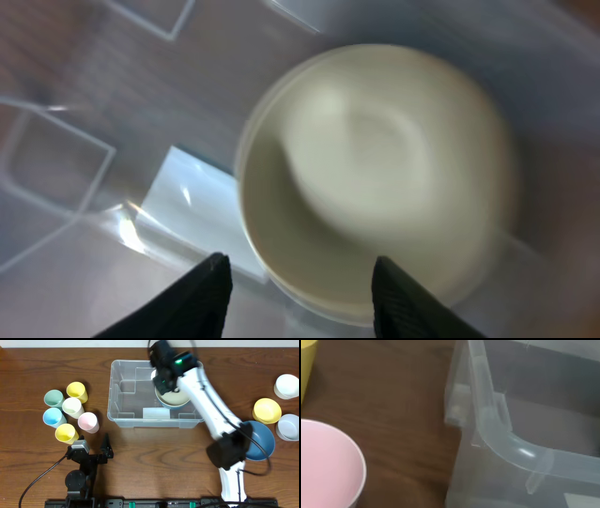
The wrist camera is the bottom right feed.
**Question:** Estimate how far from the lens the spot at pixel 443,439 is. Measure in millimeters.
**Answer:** 386 mm

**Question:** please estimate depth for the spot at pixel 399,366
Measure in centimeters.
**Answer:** 46.8 cm

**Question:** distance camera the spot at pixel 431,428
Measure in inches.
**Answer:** 15.6 in

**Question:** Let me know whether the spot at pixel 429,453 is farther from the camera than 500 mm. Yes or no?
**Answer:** no

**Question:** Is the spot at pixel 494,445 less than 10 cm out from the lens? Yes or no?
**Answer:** no

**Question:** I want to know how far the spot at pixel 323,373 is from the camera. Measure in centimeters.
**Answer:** 41.3 cm

